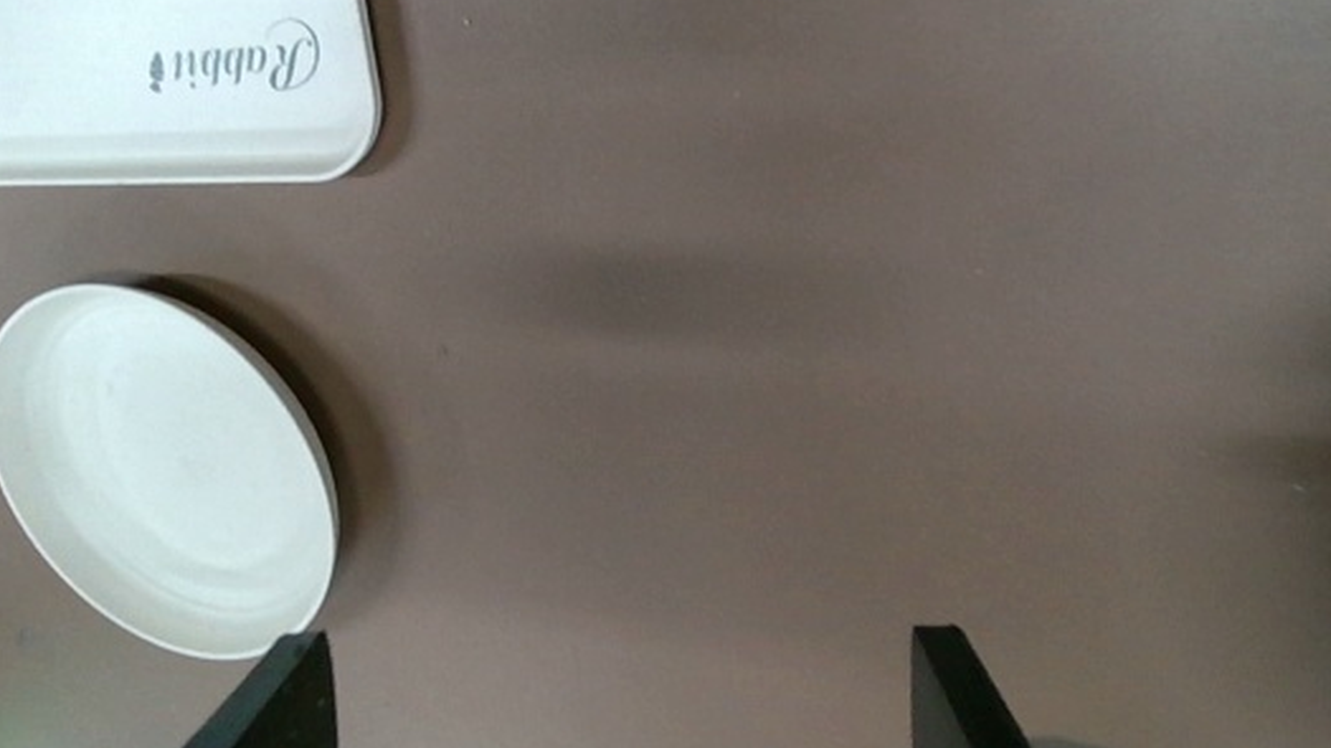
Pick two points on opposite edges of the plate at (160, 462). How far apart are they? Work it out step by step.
Actual span ≈ 19.5 cm
Edges: (12, 317), (311, 617)
Span in the image = √((311 − 12)² + (617 − 317)²) = 424 px
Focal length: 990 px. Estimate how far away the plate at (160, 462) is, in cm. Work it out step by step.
Depth = focal length × actual span ÷ span in the image = 990 × 19.5 ÷ 424 = 45.5 cm
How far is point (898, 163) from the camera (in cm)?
33.1
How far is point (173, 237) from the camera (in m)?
0.436
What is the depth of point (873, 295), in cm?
35.0
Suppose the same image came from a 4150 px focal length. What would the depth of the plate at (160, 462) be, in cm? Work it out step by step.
Depth = focal length × actual span ÷ span in the image = 4150 × 19.5 ÷ 424 = 190.9 cm
